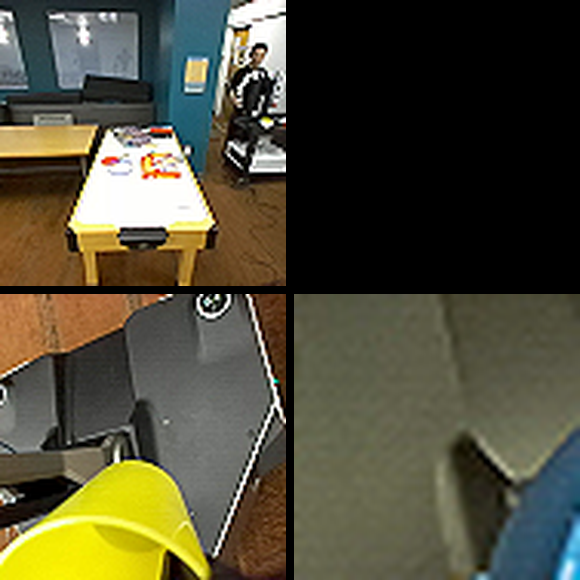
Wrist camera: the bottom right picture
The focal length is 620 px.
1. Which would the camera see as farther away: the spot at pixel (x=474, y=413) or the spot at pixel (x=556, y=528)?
the spot at pixel (x=474, y=413)
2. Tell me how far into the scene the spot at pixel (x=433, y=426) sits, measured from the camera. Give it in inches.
approx. 18.5 in
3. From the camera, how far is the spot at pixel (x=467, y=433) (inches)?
approx. 19.0 in
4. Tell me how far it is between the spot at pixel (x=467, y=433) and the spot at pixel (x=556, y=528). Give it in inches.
approx. 14.4 in
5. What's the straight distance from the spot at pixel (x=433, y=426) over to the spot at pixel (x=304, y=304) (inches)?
approx. 5.3 in
